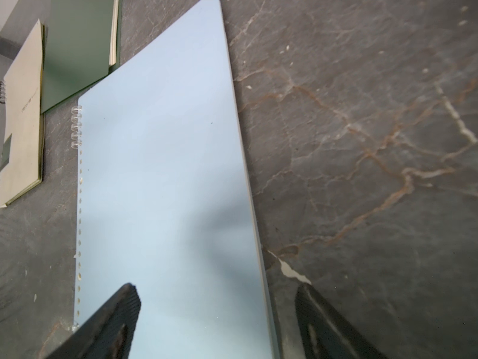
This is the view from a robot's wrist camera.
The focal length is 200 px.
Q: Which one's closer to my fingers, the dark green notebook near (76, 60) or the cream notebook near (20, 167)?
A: The dark green notebook.
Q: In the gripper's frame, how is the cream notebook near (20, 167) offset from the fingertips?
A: 31.2 cm left, 3.8 cm down and 22.5 cm forward.
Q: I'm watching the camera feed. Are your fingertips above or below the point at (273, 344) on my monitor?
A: Above.
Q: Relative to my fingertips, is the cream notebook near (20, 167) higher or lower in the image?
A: Higher.
